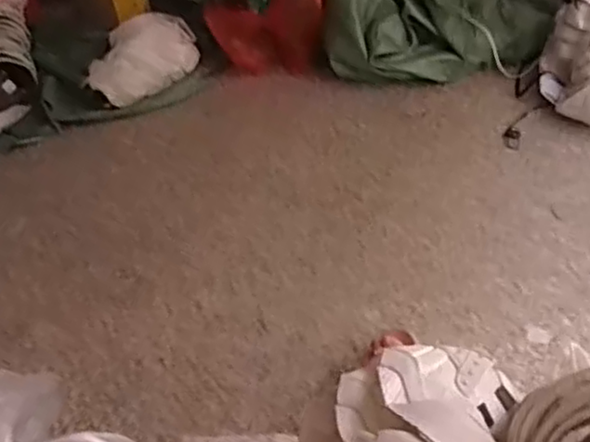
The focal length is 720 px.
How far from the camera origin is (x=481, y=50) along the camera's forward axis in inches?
63.93

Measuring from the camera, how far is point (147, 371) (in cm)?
108.2

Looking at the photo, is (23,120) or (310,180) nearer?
(310,180)

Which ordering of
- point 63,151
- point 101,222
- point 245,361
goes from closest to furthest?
1. point 245,361
2. point 101,222
3. point 63,151

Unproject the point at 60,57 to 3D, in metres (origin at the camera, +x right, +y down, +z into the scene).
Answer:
(-0.583, -0.410, 1.824)

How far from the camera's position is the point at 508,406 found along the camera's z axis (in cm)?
49.7

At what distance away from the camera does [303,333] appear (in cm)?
110.7

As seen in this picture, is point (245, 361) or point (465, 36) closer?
point (245, 361)

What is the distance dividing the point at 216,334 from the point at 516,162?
67.3cm

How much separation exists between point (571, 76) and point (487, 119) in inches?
7.53

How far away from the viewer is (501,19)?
1657 mm

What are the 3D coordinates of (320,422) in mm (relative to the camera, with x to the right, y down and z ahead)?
(17, 130, 471)

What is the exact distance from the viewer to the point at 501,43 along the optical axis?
1.641 meters

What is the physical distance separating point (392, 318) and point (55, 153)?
826 millimetres

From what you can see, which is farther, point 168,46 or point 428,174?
point 168,46

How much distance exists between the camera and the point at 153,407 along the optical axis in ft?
3.399

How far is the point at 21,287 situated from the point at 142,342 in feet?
0.792

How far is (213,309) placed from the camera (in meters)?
1.158

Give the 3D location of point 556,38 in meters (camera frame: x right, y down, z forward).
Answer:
(0.576, -0.402, 1.536)

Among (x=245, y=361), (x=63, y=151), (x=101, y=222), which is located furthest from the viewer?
(x=63, y=151)

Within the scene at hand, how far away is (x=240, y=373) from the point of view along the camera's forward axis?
1068 millimetres

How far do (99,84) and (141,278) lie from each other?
0.570 meters

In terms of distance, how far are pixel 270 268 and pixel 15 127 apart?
2.443 feet
